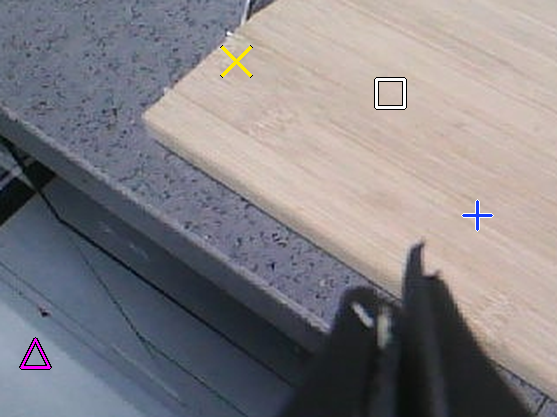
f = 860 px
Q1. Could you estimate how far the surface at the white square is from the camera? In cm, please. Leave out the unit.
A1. 39.1

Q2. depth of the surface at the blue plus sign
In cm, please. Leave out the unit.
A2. 35.0

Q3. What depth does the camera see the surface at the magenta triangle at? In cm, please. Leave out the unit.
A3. 131.7

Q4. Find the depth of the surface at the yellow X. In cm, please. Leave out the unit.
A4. 41.5

